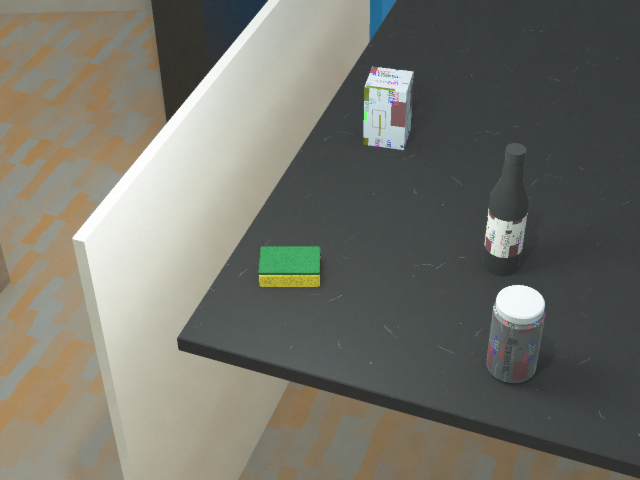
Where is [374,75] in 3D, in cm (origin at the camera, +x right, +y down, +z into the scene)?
(9.8, -29.6, 197.1)

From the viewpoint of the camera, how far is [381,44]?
229.3cm

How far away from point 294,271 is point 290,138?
0.69 metres

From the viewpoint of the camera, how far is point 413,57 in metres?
2.25

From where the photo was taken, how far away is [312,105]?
8.025ft

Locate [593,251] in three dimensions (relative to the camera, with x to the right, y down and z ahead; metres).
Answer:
(0.449, 0.019, 1.799)

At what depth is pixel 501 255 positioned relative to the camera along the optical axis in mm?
1728

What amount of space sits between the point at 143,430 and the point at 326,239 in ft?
1.59

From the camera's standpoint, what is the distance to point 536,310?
150.6 centimetres

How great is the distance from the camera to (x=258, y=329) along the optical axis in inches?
65.94

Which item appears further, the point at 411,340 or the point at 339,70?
the point at 339,70

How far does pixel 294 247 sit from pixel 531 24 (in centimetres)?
89.7

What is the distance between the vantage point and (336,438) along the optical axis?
8.664 ft

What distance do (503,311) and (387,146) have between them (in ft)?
1.94

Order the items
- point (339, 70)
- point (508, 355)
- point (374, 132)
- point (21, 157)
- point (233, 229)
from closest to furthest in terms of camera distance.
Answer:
point (508, 355)
point (374, 132)
point (233, 229)
point (339, 70)
point (21, 157)

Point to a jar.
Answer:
(515, 334)

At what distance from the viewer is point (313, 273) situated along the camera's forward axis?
172.2 centimetres

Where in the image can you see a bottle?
[507, 216]

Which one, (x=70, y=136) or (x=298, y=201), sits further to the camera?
(x=70, y=136)
